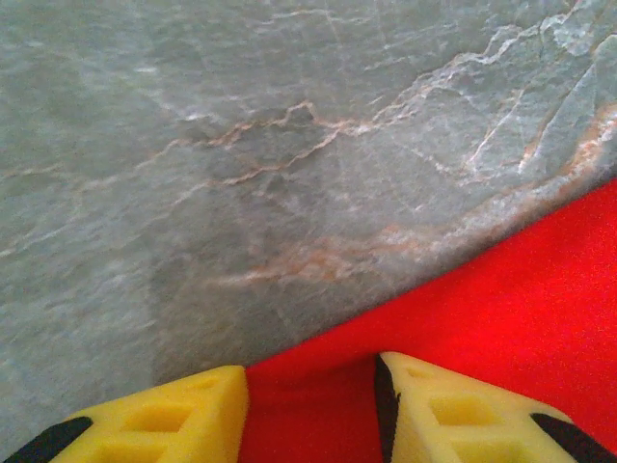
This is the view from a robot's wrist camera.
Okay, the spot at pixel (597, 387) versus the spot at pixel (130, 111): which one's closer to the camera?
spot at pixel (130, 111)
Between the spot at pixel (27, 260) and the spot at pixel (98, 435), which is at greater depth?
spot at pixel (27, 260)
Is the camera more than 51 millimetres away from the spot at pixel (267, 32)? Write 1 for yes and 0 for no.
1
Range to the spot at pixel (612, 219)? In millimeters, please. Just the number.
97
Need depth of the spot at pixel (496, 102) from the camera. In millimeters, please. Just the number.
90
